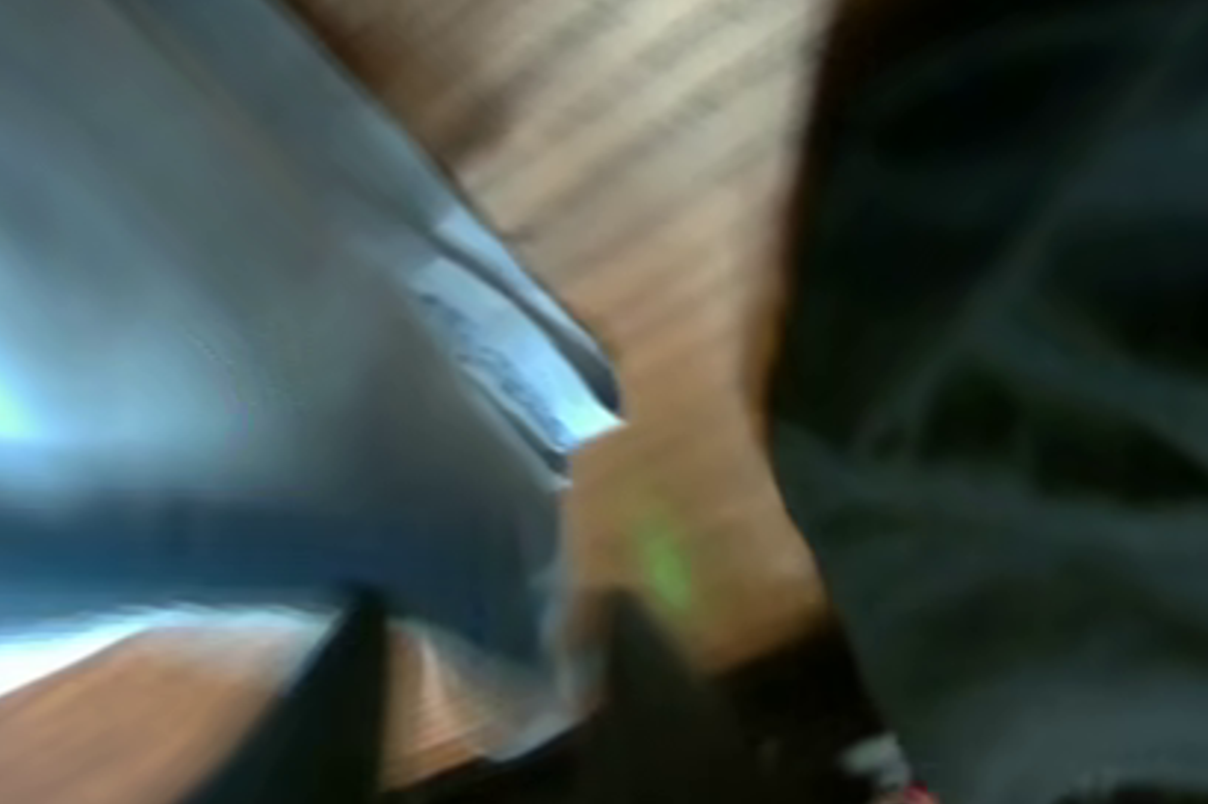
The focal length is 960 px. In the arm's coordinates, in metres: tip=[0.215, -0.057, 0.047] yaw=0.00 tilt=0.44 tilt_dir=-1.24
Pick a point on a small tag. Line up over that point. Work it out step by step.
Small tag: pixel (497, 344)
Spot straight below the gripper: (437, 249)
Gap right in the image ≈ 0.008 m
Gap up in the image ≈ -0.021 m
Image right, in the arm's axes = (cos(yaw), sin(yaw)) = (cos(0.00), sin(0.00)) = (1.000, 0.000)
Image up, in the arm's axes = (-sin(yaw), cos(yaw)) = (0.000, 1.000)
Move = gap right · image right + gap up · image up = 0.008 · (1.000, 0.000) + (-0.021) · (0.000, 1.000) = (0.008, -0.021) m
New position = tip + move = (0.215, -0.057) + (0.008, -0.021) = (0.223, -0.078) m
Distance to move = √(0.008² + (-0.021)²) = 0.022 m
Lined up before moving (within 0.02 m)? 0.022 ≥ 0.02, so no
